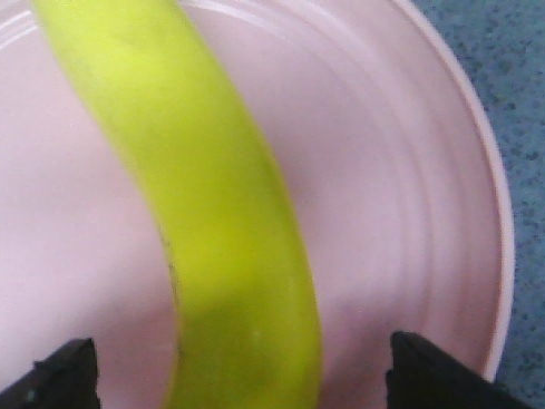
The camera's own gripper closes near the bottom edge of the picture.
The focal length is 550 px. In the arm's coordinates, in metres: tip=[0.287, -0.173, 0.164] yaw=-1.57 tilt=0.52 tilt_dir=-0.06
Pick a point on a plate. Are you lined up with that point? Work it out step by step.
Plate: pixel (22, 250)
Where the gripper would land: (234, 393)
Gap right in the picture ~ -0.062 m
Gap up in the picture ~ 0.037 m
Picture right, in the arm's axes = (cos(yaw), sin(yaw)) = (cos(-1.57), sin(-1.57)) = (0.001, -1.000)
Picture up, in the arm's axes = (-sin(yaw), cos(yaw)) = (1.000, 0.001)
Move = gap right * picture right + gap up * picture up = -0.062 * (0.001, -1.000) + 0.037 * (1.000, 0.001) = (0.037, 0.062) m
Goal = tip + move = (0.287, -0.173) + (0.037, 0.062) = (0.324, -0.111) m
Distance to move = sqrt(0.037**2 + 0.062**2) = 0.072 m
Lined up (within 0.02 m)? 0.072 >= 0.02, so no
